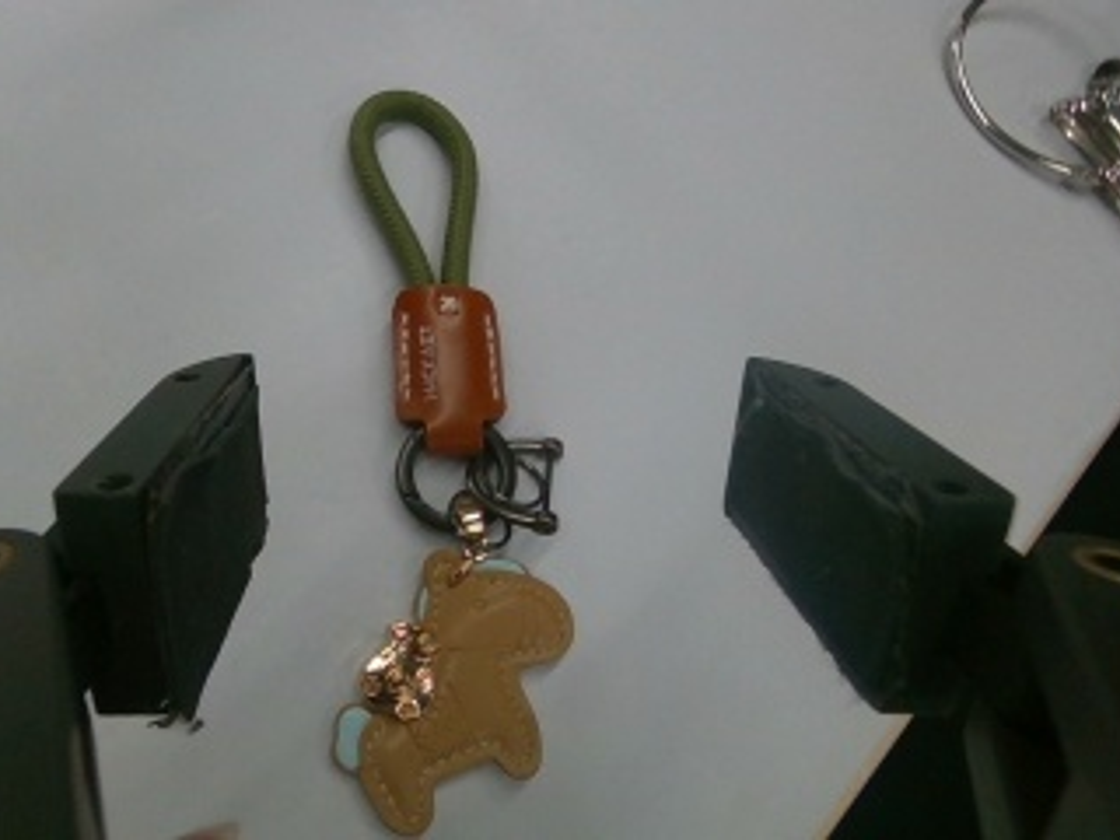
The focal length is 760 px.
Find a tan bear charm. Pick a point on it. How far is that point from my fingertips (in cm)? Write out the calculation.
Where the fingertips would meet: pixel (485, 387), depth ≈ 10.8 cm
Tan bear charm: pixel (453, 722), depth ≈ 15.6 cm
Forward = object depth - fingertip depth = 15.6 - 10.8 = 4.8 cm
Right of the fingertips ≈ -0.4 cm
Down from the fingertips ≈ 6.7 cm
Distance = √(forward² + right² + down²) = √(4.8² + (-0.4)² + 6.7²) = 8.3 cm
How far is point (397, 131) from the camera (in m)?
0.208
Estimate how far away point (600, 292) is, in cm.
20.3
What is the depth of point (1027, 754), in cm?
6.5
